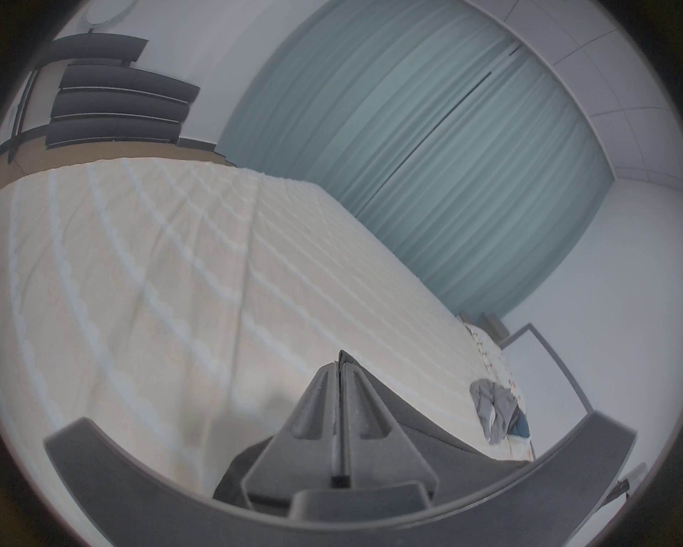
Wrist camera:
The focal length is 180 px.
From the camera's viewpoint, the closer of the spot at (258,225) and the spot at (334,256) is the spot at (258,225).
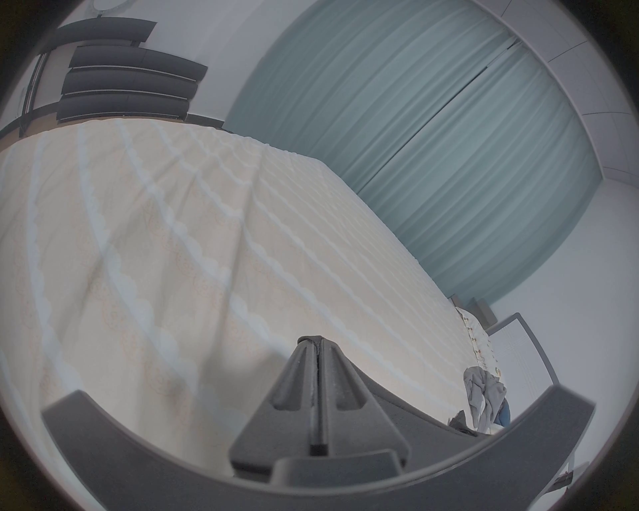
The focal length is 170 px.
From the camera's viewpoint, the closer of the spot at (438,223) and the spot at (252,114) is the spot at (438,223).
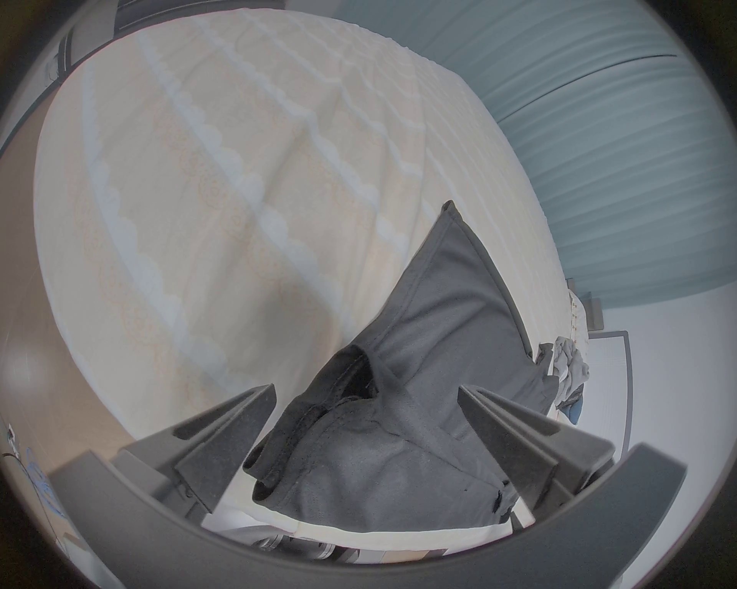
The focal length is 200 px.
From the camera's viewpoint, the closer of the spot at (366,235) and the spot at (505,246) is the spot at (366,235).
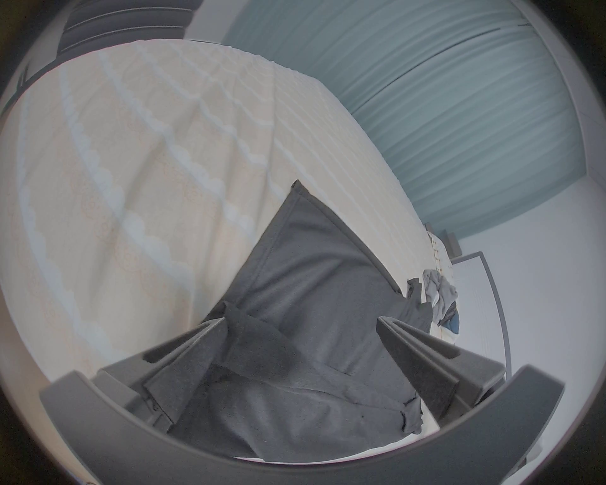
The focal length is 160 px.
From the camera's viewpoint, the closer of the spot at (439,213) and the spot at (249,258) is the spot at (249,258).
